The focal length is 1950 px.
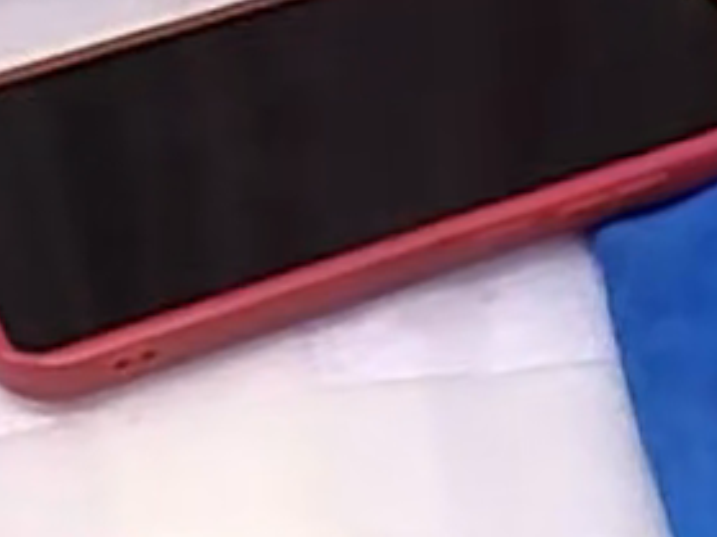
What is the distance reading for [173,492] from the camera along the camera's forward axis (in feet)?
1.042

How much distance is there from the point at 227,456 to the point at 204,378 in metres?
0.017

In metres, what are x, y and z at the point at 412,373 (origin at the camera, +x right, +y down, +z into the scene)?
(0.009, 0.018, 0.341)

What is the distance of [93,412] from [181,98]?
0.259 ft

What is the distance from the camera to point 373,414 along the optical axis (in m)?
0.332

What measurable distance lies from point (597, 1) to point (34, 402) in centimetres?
14.3

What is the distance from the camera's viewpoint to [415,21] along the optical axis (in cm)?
39.7

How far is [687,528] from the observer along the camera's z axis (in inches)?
12.48

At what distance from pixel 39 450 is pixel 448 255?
80 mm

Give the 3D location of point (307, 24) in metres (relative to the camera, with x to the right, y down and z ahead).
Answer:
(-0.010, -0.049, 0.391)

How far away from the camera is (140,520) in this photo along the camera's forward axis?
0.313 metres

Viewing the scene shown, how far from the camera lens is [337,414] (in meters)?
0.331

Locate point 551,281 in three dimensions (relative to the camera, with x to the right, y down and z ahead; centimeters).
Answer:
(3.5, 0.2, 35.4)

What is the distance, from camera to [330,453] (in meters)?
0.324

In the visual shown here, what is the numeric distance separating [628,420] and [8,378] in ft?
0.344

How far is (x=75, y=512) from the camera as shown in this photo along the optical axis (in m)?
0.315

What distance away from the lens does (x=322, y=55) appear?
38.9 cm

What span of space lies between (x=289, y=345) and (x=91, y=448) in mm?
40
